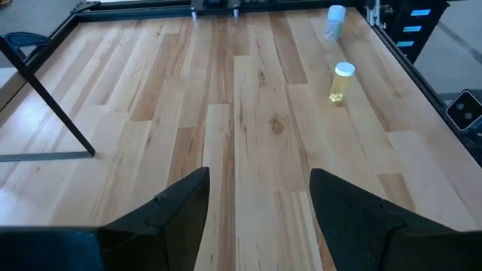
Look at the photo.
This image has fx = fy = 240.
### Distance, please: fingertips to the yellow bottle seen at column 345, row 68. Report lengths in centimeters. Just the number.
31.0

